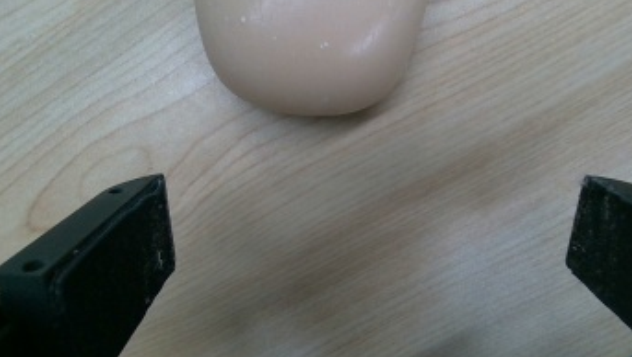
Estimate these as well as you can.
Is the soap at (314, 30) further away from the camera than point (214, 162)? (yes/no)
No
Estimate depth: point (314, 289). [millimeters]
123
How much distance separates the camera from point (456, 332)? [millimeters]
122
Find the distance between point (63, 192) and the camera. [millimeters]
125
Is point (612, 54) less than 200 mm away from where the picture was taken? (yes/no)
Yes
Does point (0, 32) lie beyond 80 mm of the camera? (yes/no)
Yes
